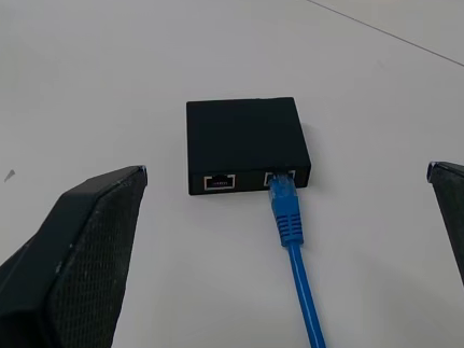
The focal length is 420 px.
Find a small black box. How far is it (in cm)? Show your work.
Location: (242, 140)
Edges: (187, 148), (305, 142)
Size in the image = √((305 - 187)² + (148 - 142)²) = 118 px
Real size ≈ 5.6 cm
Distance = focal length · real size / size in the image = 420 · 5.6 / 118 = 19.9 cm
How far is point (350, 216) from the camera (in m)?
0.197
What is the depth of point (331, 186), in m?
0.209
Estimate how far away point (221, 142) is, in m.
0.201
